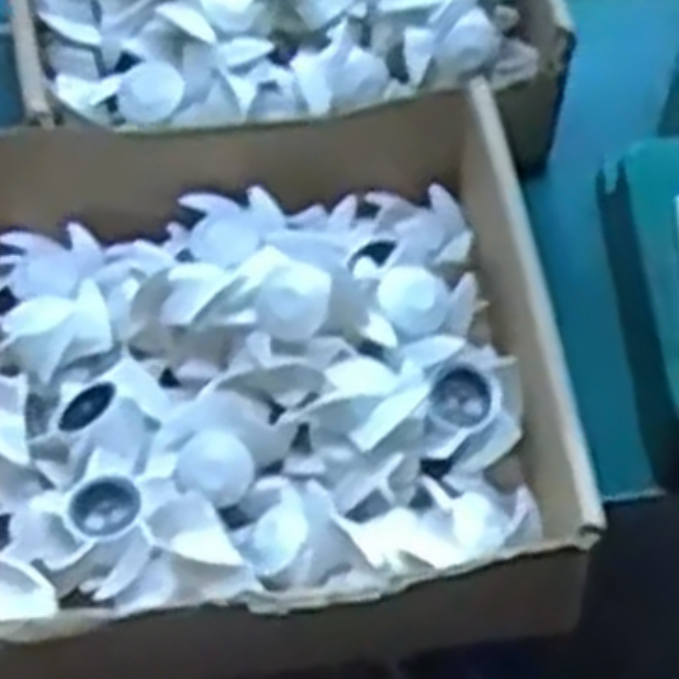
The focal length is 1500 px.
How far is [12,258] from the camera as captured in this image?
0.554m

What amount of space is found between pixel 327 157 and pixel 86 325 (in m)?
0.107

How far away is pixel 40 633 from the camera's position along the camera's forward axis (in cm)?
42.1

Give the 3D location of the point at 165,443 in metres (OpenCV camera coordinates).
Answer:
(-0.056, 0.033, 0.491)

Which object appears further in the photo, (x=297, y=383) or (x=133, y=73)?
(x=133, y=73)

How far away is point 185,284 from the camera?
48.7 cm

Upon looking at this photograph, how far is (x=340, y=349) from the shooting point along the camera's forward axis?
48.1cm

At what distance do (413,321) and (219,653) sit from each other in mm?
124

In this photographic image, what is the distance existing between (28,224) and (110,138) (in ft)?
0.149

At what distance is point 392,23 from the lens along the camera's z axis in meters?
0.564

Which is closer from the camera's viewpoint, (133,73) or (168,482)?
(168,482)

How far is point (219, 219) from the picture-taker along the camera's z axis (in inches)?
21.30

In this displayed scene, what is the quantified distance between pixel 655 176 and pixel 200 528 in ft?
0.704

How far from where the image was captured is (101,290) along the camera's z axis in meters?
0.534

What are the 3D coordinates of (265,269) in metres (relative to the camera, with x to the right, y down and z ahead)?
(-0.023, -0.022, 0.483)

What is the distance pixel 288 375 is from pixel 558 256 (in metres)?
0.150

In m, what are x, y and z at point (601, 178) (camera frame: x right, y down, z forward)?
(0.104, -0.064, 0.591)

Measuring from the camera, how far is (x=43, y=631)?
42.0cm

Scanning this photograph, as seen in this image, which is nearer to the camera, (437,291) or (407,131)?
(437,291)

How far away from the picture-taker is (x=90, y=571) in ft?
1.535

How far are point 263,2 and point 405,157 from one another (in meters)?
0.079
